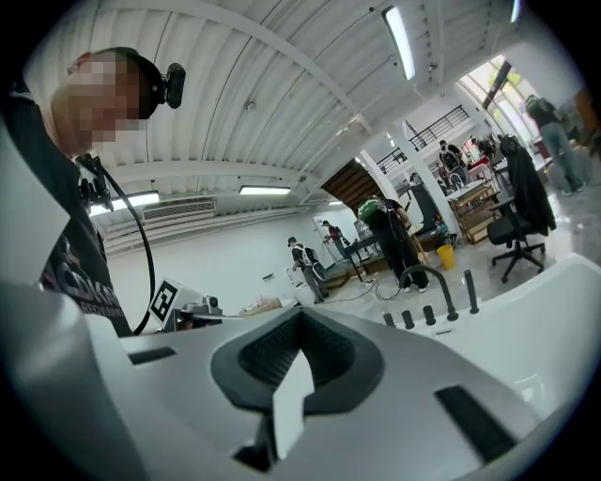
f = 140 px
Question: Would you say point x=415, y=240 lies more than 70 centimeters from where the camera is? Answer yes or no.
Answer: yes

